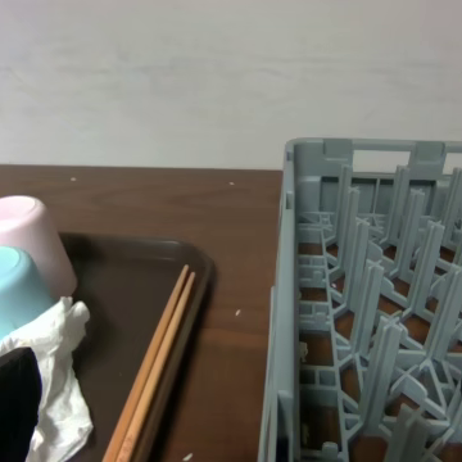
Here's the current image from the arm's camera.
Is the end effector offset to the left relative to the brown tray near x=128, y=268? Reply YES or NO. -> NO
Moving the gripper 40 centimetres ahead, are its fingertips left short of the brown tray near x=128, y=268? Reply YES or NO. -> NO
